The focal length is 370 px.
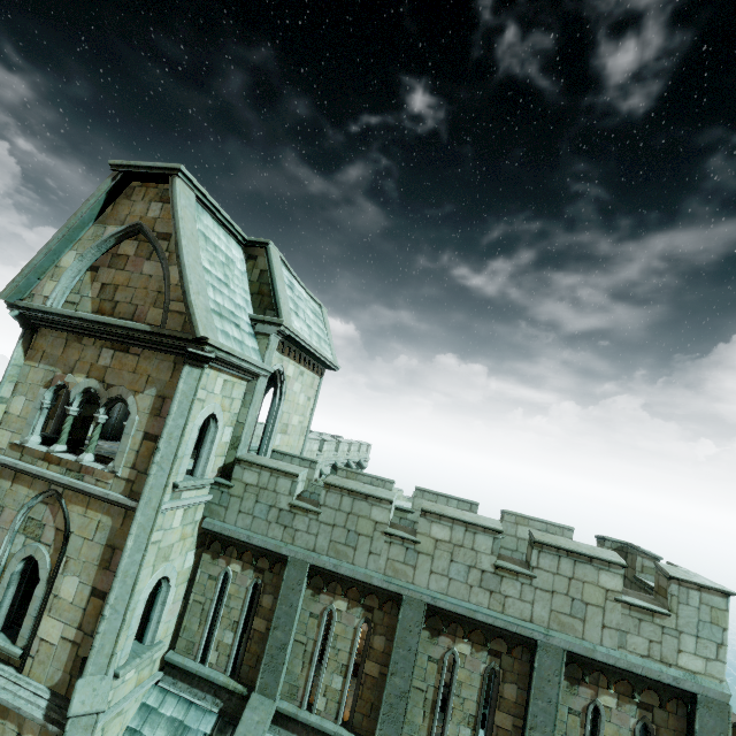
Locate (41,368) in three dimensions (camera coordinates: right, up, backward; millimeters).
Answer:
(-9136, -16, -10312)

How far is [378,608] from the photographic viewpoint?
9.52m

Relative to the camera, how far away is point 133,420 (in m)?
9.31

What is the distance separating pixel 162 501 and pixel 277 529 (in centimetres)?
311

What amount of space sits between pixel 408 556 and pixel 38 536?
30.7 ft

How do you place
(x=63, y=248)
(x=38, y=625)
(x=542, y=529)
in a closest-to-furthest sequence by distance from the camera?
1. (x=38, y=625)
2. (x=63, y=248)
3. (x=542, y=529)

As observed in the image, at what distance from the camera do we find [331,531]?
10.0 m

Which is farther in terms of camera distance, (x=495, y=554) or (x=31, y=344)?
(x=31, y=344)

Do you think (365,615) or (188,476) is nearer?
(365,615)

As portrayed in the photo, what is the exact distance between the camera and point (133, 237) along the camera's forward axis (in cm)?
1066

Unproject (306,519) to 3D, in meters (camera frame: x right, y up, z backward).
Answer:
(-1.71, -4.21, -10.23)

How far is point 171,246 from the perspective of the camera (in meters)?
9.92

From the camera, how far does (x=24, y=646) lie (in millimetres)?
8656

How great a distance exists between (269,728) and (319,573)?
387cm

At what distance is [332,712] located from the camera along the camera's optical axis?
9.27 meters

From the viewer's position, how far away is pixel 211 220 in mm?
11398

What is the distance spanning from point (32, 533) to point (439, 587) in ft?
34.0

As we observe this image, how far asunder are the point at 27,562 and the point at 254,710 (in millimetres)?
6816

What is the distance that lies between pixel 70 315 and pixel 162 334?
3.00 metres

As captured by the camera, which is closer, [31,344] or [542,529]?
[31,344]

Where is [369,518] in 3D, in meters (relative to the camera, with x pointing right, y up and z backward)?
(0.05, -4.04, -9.91)

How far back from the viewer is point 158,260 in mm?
10297

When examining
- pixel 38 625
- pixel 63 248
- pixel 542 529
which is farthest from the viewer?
pixel 542 529
